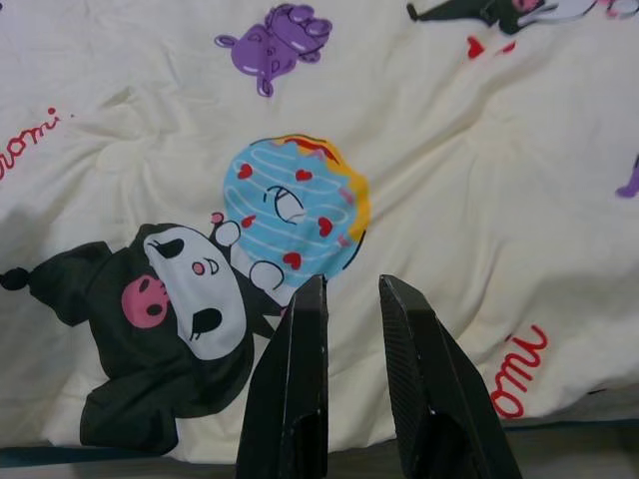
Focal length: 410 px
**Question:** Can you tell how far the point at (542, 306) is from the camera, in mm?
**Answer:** Approx. 264 millimeters

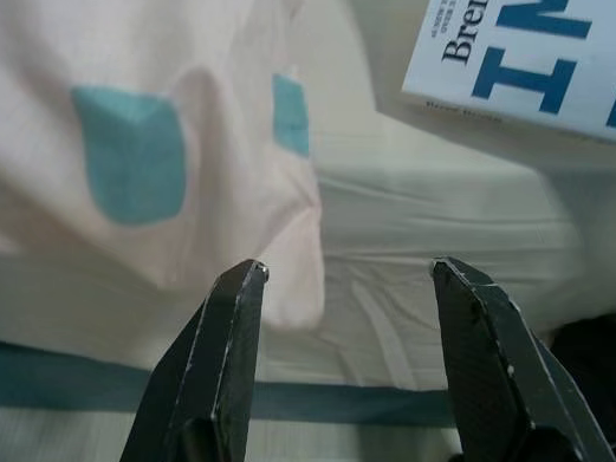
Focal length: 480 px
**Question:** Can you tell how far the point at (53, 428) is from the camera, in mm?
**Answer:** Approx. 522 millimeters

